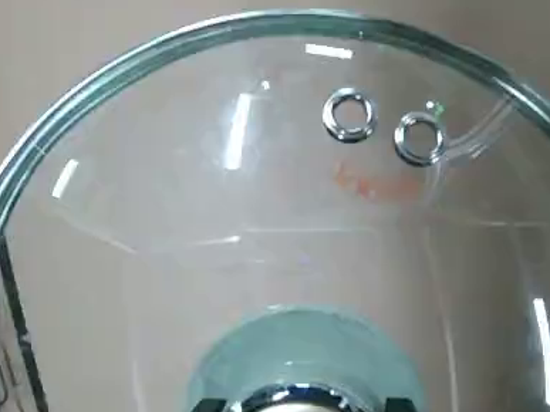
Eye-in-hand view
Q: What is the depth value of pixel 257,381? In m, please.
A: I'd say 0.139 meters.
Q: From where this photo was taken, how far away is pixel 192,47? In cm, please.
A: That's 19.3 centimeters.
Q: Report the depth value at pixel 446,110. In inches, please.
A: 8.3 inches, roughly.
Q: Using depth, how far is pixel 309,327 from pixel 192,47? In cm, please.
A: Somewhere around 10.2 centimeters.
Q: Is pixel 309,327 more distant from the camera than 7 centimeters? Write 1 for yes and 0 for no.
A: 1
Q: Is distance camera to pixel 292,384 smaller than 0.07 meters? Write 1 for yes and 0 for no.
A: 0
